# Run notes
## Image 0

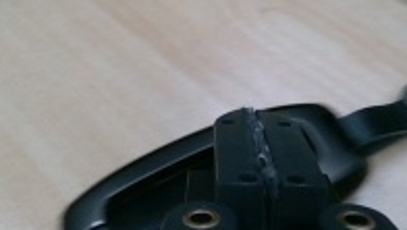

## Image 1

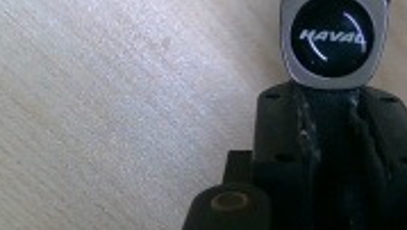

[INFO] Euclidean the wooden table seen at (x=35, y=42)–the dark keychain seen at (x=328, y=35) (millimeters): 75
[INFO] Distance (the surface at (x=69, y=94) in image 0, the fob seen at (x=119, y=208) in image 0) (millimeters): 70
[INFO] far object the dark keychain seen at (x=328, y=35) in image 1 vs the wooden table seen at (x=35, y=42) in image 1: wooden table
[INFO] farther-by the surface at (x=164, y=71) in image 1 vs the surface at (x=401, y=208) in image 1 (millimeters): 53
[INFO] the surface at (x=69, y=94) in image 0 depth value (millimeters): 169
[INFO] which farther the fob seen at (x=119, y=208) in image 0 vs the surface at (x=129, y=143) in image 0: surface at (x=129, y=143) in image 0
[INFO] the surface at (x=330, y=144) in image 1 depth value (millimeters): 90
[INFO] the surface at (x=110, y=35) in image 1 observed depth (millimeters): 125
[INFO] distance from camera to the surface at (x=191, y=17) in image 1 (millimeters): 121
